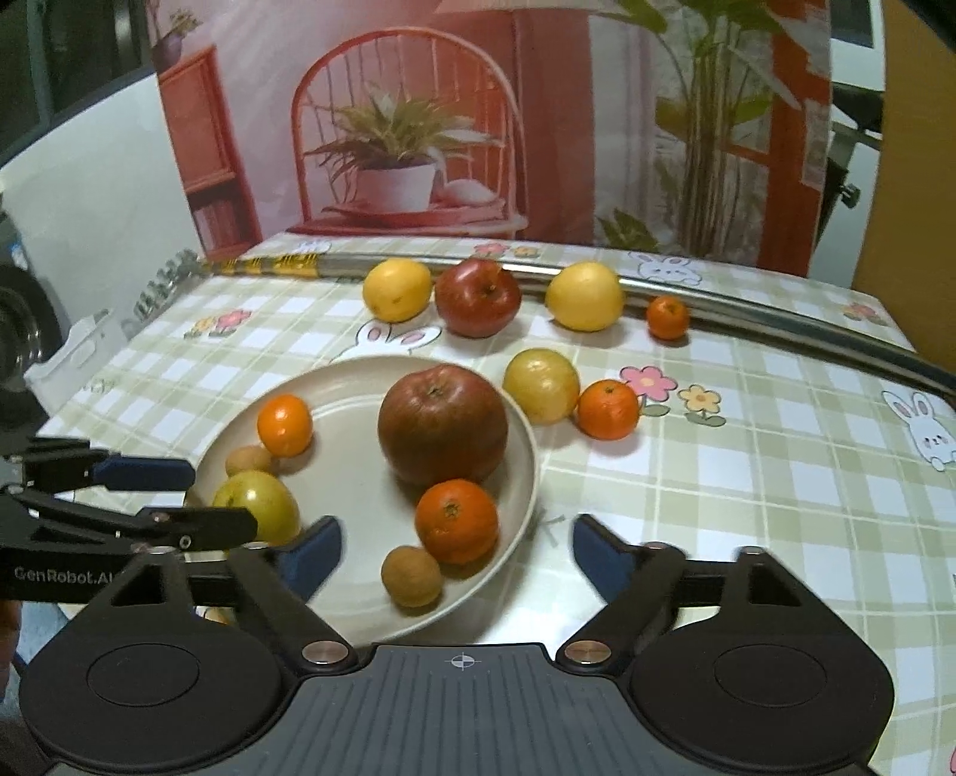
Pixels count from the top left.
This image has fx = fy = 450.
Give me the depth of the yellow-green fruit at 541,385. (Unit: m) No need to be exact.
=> 0.26 meters
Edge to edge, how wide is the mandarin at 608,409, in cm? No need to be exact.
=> 4 centimeters
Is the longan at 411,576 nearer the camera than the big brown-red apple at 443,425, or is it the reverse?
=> the longan
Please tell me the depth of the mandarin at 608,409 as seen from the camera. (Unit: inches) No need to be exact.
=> 10 inches
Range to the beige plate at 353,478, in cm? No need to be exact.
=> 25 centimeters
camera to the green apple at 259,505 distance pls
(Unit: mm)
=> 190 millimeters
